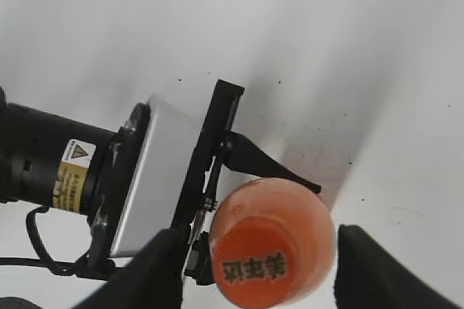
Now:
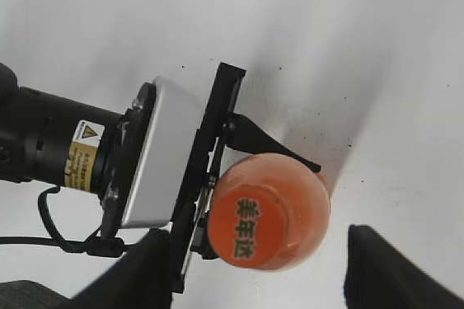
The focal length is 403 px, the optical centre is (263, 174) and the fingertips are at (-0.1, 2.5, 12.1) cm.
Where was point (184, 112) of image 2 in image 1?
[179, 135]
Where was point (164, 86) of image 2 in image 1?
[158, 107]
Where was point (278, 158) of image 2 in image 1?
[282, 185]
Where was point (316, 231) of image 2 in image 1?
[324, 262]
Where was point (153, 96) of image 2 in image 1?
[147, 118]
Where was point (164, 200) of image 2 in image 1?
[159, 220]
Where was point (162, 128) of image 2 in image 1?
[156, 151]
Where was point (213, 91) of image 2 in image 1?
[210, 108]
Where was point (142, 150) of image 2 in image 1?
[134, 173]
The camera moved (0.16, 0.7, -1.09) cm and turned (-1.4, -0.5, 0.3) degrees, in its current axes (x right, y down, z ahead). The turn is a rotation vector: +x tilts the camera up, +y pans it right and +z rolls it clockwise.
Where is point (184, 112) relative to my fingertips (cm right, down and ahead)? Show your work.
Match in image 1: (179, 135)
Lens distortion: small, but the parallax is too slight for a reliable depth
Estimated depth: about 19.1 cm
Right of the camera = (x - centre x) * depth / focal length = (184 - 263) * 19.1 / 403 = -3.7 cm
Down from the camera = (y - centre y) * depth / focal length = (112 - 174) * 19.1 / 403 = -2.9 cm
From the fingertips = (right, down, depth) - fingertips = (-3.7, -2.9, 19.1) - (-0.1, 2.5, 12.1) = (-3.6, -5.4, 7.0) cm
Between the fingers? no
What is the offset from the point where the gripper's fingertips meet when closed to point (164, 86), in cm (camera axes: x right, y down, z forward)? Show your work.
Match in image 1: (158, 107)
Lens distortion: small, but the parallax is too slight for a reliable depth
Estimated depth: about 18.7 cm
Right of the camera = (x - centre x) * depth / focal length = (164 - 263) * 18.7 / 403 = -4.6 cm
Down from the camera = (y - centre y) * depth / focal length = (86 - 174) * 18.7 / 403 = -4.1 cm
From the fingertips = (right, down, depth) - fingertips = (-4.6, -4.1, 18.7) - (-0.1, 2.5, 12.1) = (-4.5, -6.6, 6.6) cm
Between the fingers? no
